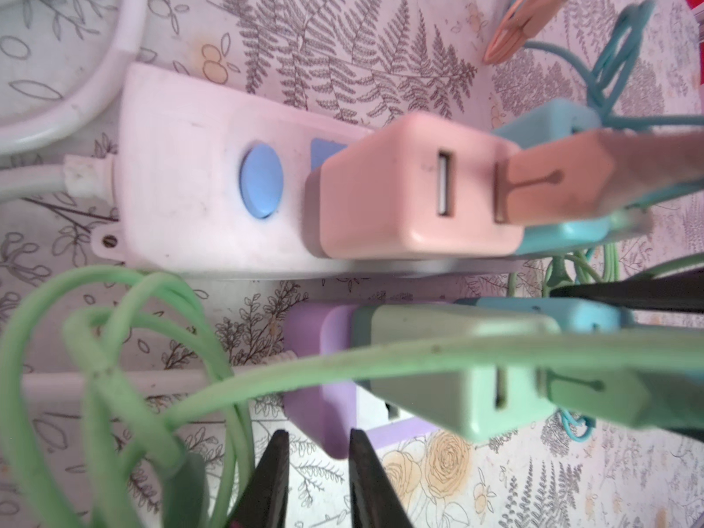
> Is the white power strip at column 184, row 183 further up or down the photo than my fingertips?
up
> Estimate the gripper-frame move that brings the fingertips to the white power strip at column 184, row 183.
3.4 centimetres to the left, 7.4 centimetres up, 1.8 centimetres forward
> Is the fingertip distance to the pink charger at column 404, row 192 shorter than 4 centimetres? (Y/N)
N
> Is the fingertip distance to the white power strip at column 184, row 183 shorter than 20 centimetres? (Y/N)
Y
